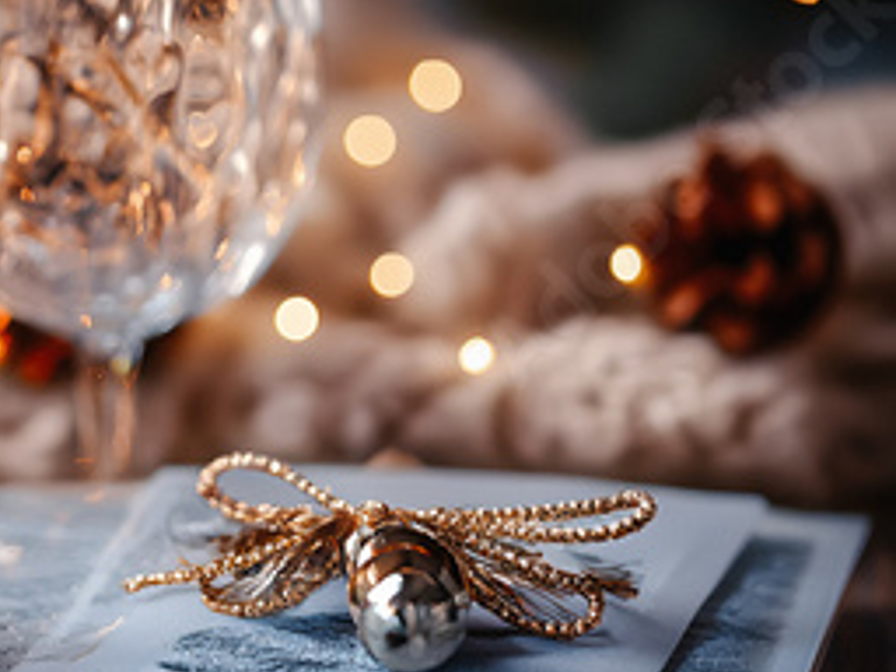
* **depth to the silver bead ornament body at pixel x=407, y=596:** 52 centimeters
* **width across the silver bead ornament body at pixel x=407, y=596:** 2 centimeters
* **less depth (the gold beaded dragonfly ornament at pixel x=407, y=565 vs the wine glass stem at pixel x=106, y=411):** the gold beaded dragonfly ornament
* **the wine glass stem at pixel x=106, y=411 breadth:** 1 centimeter
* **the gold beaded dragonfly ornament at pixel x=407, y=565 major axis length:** 9 centimeters
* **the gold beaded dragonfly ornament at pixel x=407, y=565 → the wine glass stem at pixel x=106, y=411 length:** 14 centimeters
